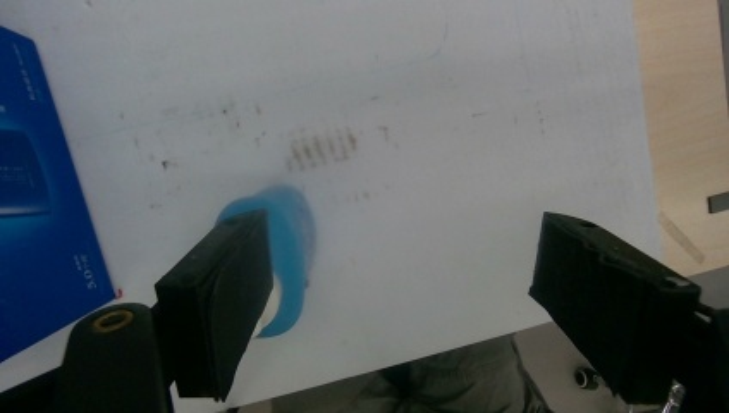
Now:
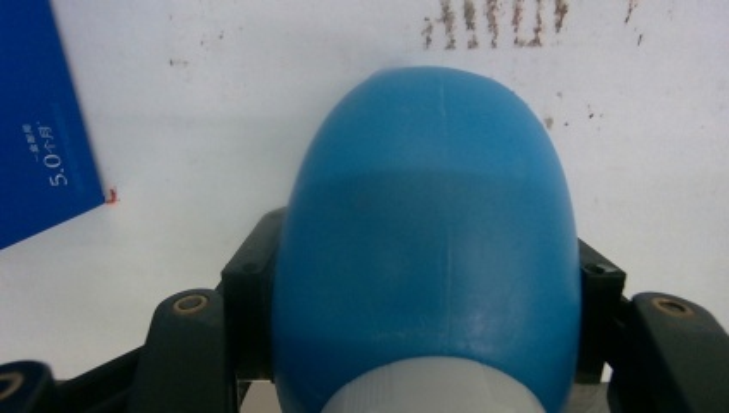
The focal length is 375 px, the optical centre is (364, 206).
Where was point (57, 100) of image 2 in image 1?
[88, 240]
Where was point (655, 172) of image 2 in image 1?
[433, 209]
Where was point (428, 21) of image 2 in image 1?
[288, 159]
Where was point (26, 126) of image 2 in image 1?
[75, 256]
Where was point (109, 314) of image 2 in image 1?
hidden
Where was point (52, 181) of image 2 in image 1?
[88, 286]
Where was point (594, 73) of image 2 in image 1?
[380, 166]
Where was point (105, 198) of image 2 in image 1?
[115, 295]
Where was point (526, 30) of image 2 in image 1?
[339, 153]
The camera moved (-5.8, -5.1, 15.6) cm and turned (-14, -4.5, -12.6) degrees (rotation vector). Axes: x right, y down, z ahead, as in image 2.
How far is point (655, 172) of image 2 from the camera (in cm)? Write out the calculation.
Same point in image 1: (433, 209)
Lens distortion: small
Without the rotation = (433, 209) rotated by (14, 4.5, 12.6) degrees = (474, 135)
Parallax in x = 474 - 655 = -181 px
Pixels from centre = 474 - 364 = 110 px
Depth = (focal length * move right - pixels from centre * move ahead) / parallax = (375 * (-5.8) - 110 * 15.6) / (-181) = (-2175 - 1716) / (-181) = -3891 / (-181) = 21.5 cm
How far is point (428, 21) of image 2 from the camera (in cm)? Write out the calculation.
Same point in image 1: (288, 159)
Lens distortion: small
Without the rotation = (288, 159) rotated by (14, 4.5, 12.6) degrees = (337, 49)
Parallax in x = 337 - 428 = -91 px
Pixels from centre = 337 - 364 = -27 px
Depth = (focal length * move right - pixels from centre * move ahead) / parallax = (375 * (-5.8) - (-27) * 15.6) / (-91) = (-2175 - (-421.2)) / (-91) = -1753.8 / (-91) = 19.3 cm
